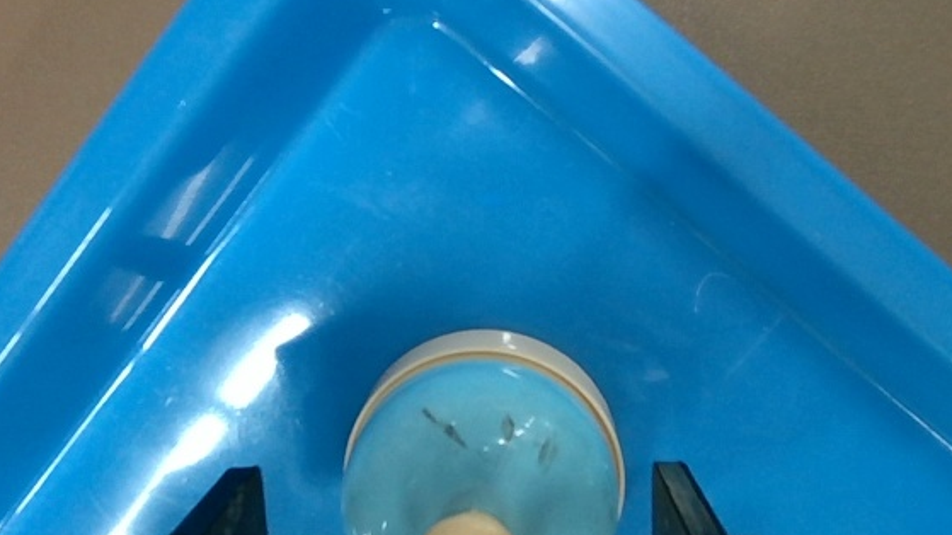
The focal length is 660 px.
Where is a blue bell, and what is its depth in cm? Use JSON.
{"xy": [482, 494], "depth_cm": 12.4}
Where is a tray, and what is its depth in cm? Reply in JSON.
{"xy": [174, 217], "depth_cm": 13.7}
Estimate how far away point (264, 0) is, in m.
0.12
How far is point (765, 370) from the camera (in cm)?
15.9
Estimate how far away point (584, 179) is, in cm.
15.4
